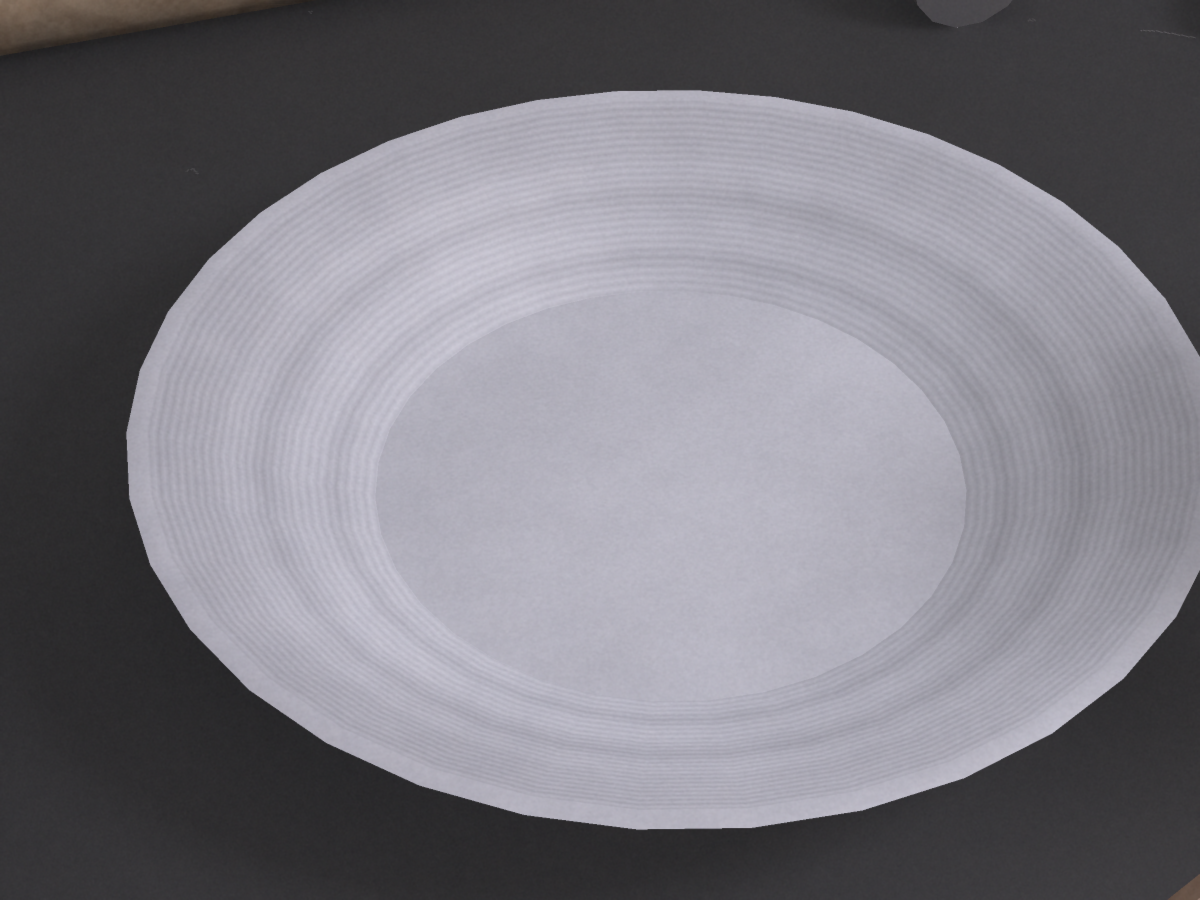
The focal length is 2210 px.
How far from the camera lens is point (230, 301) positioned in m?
0.360

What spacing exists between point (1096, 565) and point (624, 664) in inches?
2.76

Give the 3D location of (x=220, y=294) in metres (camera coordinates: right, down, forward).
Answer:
(-0.062, -0.025, 0.360)

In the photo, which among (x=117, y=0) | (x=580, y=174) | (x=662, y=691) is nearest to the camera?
(x=662, y=691)

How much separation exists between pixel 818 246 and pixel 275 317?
9.5 cm

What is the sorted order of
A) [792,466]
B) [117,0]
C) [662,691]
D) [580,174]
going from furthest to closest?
[117,0] → [580,174] → [792,466] → [662,691]

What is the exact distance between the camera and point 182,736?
318mm

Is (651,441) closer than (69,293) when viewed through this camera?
Yes

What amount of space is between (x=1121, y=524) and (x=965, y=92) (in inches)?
5.44

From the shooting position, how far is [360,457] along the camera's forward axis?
0.353 meters

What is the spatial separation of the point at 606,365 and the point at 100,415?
0.279ft

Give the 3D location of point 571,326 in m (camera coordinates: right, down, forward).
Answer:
(-0.005, -0.021, 0.379)

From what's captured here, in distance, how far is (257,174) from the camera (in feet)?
1.374

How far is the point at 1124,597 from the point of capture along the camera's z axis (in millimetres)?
311

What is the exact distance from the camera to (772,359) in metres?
0.372

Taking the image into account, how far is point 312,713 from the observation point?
11.54 inches

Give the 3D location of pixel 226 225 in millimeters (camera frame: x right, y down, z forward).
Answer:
(-69, -41, 407)

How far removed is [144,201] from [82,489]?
0.077 metres

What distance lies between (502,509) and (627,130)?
8.6 centimetres

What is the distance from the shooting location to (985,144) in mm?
424

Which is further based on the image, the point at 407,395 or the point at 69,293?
the point at 69,293

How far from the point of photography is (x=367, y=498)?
1.140ft
